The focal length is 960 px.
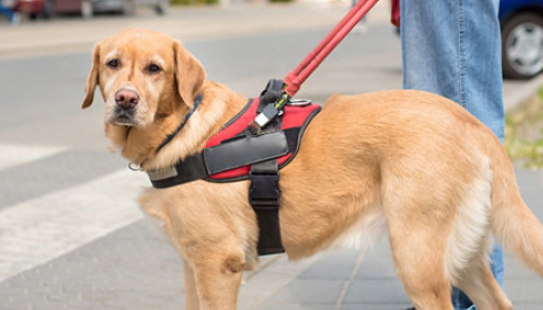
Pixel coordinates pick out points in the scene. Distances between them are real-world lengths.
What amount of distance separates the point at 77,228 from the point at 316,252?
3.10 metres

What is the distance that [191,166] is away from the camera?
134 inches

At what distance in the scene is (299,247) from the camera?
11.3 ft

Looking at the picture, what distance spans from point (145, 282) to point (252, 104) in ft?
6.32

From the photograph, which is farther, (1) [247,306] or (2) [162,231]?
(1) [247,306]

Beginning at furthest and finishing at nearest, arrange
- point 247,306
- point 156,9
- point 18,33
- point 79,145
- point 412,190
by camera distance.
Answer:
point 156,9 > point 18,33 > point 79,145 > point 247,306 > point 412,190

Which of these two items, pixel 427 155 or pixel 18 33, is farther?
pixel 18 33

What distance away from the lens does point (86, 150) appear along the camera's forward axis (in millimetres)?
8900

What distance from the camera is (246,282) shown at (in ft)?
16.9

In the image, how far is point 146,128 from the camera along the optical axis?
3.42m

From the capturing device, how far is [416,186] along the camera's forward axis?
3.20 metres

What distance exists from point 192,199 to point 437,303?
3.00ft

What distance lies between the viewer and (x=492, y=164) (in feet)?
10.9

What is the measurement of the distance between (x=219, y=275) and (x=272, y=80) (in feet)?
2.46

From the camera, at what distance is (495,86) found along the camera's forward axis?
403 centimetres

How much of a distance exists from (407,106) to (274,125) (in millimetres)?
479

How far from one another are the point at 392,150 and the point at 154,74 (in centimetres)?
87

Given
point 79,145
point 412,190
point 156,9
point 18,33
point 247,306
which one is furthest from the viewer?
point 156,9

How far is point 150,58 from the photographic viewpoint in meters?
3.36

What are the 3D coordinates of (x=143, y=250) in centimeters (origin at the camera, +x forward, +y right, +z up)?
(579, -78, -58)

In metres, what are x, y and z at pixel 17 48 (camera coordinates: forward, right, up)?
(19.72, -5.25, 2.21)

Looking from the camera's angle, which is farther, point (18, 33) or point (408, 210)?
point (18, 33)

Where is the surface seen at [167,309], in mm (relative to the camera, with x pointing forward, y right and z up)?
(4752, -516, -769)
